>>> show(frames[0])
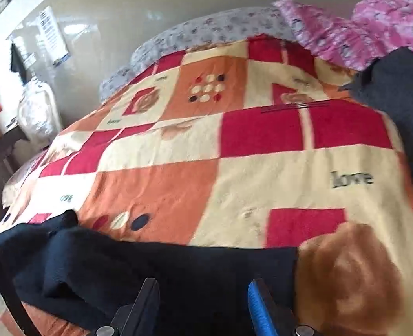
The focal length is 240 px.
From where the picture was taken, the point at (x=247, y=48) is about 83.4 cm away.
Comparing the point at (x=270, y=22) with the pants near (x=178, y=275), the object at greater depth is the point at (x=270, y=22).
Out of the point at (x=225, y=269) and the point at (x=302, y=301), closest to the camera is the point at (x=302, y=301).
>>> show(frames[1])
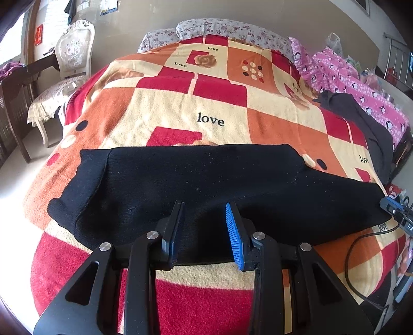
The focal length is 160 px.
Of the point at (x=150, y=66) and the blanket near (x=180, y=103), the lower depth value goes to the blanket near (x=180, y=103).
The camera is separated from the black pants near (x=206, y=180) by 16.1 cm.
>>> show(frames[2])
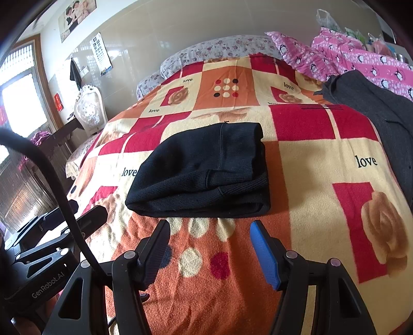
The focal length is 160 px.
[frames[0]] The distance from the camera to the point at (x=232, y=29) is 91.6 cm.
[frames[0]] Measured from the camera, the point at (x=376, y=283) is 14.3 cm away.
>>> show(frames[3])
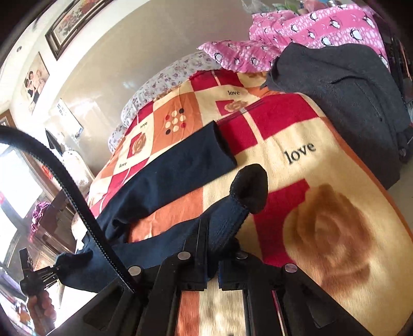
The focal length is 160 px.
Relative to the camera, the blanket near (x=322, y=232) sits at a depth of 13.1 cm.
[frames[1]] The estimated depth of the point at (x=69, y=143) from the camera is 21.1 cm.
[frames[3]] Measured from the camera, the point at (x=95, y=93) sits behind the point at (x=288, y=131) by 79.1 cm.
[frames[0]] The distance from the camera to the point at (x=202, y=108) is 71.0 cm.
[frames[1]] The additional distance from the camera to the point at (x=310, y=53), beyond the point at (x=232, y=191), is 78.0 cm.
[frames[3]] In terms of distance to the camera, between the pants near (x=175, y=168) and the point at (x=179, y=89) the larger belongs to the point at (x=179, y=89).
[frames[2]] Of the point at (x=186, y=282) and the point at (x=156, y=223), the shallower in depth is the point at (x=186, y=282).
